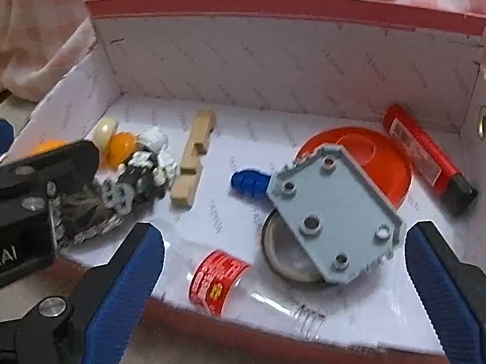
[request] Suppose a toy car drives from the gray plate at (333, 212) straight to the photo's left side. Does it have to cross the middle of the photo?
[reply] yes
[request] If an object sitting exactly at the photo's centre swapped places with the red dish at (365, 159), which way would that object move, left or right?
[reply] right
